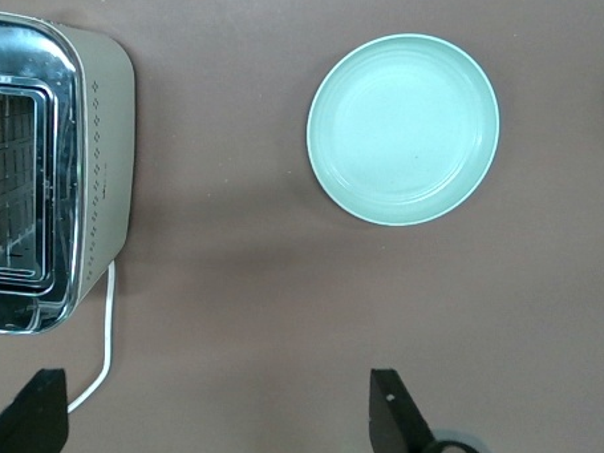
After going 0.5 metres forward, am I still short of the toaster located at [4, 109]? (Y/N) N
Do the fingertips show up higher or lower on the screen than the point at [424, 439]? The fingertips are higher in the frame.
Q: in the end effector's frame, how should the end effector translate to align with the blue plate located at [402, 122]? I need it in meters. Move the gripper 0.169 metres right and 0.094 metres up.
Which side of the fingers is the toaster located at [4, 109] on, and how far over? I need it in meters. I'd say 0.177 metres left.
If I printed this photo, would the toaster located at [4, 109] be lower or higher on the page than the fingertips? In the photo, the toaster located at [4, 109] appears higher than the fingertips.
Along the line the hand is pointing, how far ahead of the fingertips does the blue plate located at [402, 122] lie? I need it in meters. Approx. 0.392 metres.
